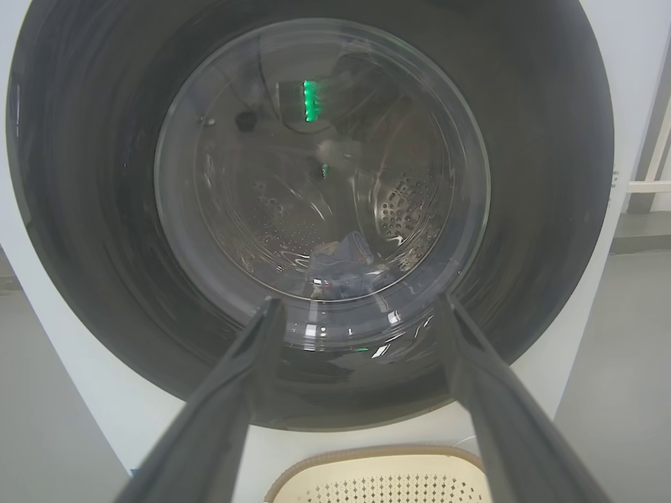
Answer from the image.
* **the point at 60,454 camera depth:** 61.6 centimetres
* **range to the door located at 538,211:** 29.9 centimetres
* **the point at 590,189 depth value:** 27.2 centimetres
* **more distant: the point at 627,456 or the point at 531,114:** the point at 627,456
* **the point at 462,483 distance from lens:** 42.5 centimetres
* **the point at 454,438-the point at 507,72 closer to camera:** the point at 507,72
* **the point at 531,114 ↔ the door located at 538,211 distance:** 8.6 centimetres
